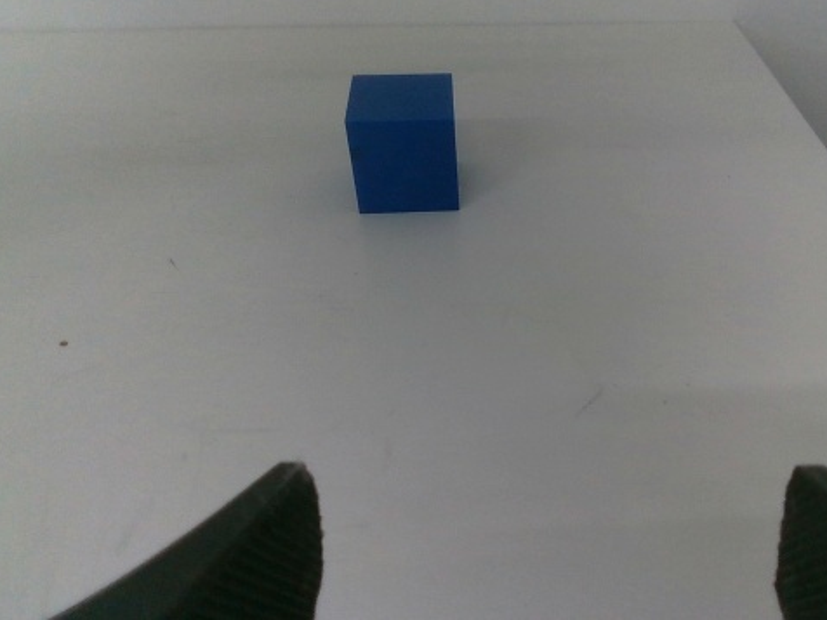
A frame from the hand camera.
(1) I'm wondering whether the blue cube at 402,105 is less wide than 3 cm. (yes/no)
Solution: No
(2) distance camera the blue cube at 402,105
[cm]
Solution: Approximately 37.9 cm
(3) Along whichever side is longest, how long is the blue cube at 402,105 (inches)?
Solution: Approximately 2.8 in
